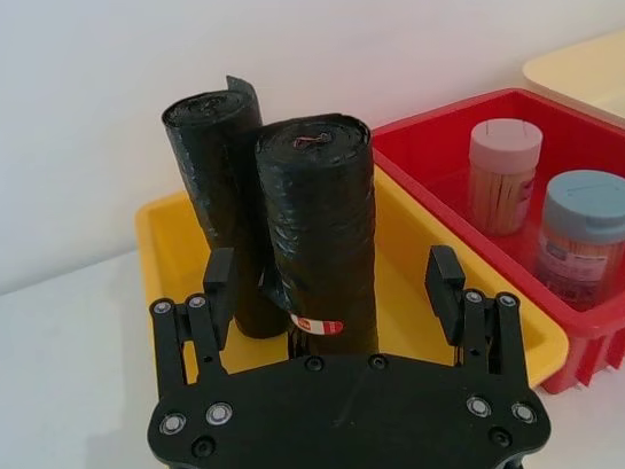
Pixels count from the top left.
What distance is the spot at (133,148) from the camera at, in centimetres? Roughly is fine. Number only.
38
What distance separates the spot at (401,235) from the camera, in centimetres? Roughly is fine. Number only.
33
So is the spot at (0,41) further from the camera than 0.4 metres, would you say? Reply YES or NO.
NO
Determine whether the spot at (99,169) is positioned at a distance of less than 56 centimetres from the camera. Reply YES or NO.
YES
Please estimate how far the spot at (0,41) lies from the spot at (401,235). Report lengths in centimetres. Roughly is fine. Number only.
31
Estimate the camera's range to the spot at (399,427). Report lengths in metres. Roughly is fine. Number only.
0.10
